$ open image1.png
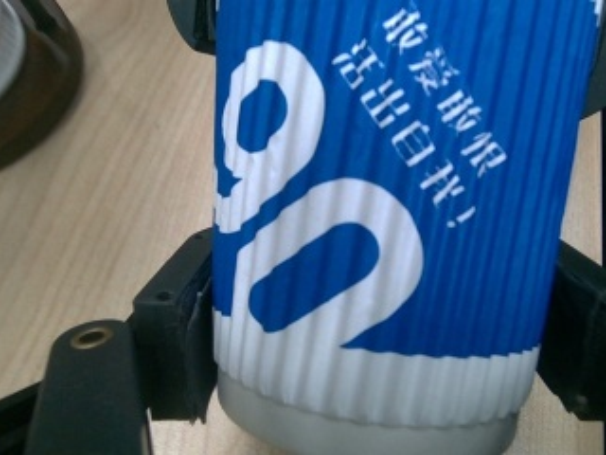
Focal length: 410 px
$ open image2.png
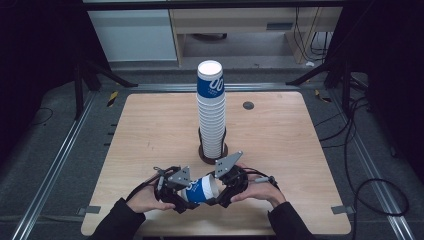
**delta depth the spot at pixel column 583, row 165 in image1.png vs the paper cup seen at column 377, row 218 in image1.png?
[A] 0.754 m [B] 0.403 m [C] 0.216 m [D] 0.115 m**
D

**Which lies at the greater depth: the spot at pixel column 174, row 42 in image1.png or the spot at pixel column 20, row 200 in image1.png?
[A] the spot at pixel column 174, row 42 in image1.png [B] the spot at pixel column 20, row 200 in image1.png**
A

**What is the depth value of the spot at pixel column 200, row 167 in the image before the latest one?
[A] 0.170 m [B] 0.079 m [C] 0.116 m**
A

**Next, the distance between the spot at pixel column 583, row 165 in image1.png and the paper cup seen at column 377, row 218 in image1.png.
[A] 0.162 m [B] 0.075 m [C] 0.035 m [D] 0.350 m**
A

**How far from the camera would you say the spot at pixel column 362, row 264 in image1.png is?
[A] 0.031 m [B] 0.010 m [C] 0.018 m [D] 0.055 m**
D

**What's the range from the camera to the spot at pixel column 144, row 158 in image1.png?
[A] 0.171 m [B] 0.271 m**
A

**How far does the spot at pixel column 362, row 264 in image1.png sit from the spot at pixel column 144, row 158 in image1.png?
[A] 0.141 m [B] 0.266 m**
A

